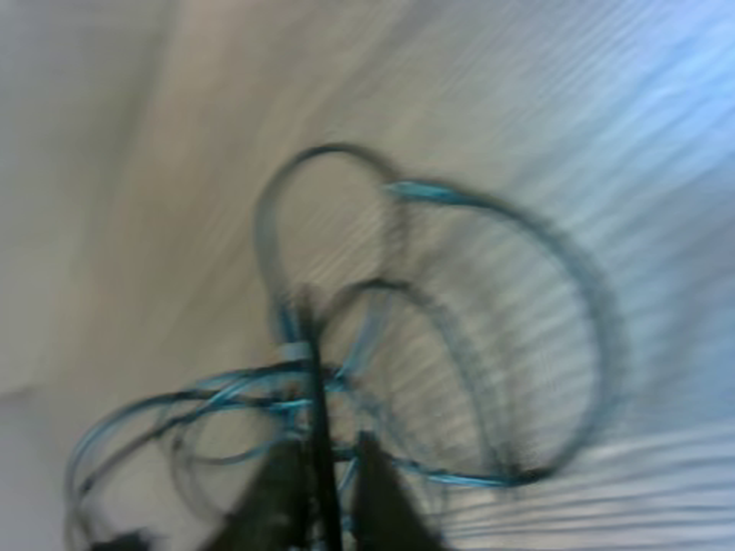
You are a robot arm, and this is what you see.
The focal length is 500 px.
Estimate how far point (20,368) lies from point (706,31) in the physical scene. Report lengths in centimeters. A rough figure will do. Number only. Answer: 98
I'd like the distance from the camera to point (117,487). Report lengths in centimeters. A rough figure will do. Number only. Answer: 70
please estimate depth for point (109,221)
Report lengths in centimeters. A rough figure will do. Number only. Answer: 50
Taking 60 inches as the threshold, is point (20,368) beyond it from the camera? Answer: nope
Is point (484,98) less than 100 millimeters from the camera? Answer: nope
